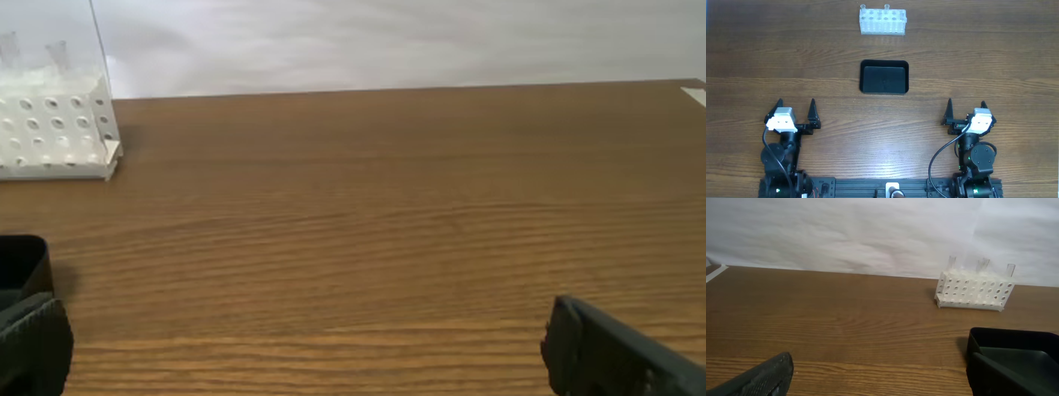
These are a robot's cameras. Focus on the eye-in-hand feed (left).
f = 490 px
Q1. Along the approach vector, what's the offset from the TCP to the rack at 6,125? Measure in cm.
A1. 29.8 centimeters

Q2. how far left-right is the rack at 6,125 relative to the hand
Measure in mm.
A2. 286 millimeters to the left

